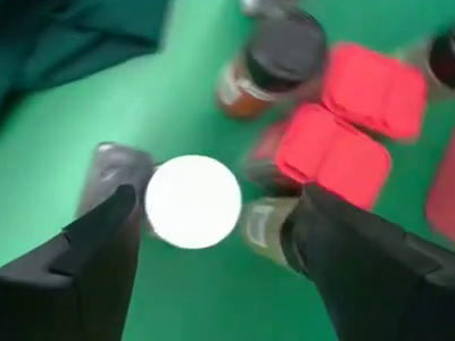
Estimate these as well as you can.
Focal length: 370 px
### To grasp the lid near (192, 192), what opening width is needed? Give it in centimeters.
4.7 centimeters.

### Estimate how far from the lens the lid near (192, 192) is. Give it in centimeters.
18.3 centimeters.

